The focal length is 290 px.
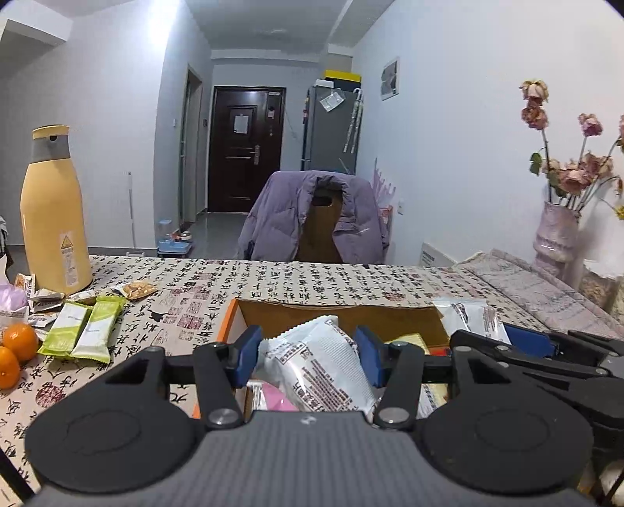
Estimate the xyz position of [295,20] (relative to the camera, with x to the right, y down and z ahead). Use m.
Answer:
(-0.175, -2.847, 2.603)

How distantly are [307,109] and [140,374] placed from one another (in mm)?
3151

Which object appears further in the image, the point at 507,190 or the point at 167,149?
the point at 167,149

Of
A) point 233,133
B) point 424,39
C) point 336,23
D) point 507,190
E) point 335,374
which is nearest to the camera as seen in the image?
point 335,374

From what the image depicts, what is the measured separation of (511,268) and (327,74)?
2.964 metres

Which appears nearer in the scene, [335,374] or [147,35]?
[335,374]

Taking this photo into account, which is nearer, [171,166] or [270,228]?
[270,228]

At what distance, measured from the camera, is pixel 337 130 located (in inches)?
111.30

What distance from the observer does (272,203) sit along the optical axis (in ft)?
3.812

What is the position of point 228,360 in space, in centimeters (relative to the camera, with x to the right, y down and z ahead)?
(-3.0, 3.7, 10.0)

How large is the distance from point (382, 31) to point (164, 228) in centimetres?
290.0

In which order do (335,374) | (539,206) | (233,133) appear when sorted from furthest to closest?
(233,133), (539,206), (335,374)

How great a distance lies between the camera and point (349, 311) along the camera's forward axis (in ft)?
1.150

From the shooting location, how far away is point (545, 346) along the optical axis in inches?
6.38

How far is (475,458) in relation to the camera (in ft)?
0.130

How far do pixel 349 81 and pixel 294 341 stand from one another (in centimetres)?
330.4

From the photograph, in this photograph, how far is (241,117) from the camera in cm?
413.3

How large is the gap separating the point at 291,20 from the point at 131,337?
12.159ft

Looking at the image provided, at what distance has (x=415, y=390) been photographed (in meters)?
0.069

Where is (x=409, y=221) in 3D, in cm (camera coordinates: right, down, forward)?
(64.4, -25.0, 180.6)

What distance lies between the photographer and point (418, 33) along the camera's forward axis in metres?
1.442

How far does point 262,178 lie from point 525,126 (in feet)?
13.547

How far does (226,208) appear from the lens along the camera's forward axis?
4.580 meters
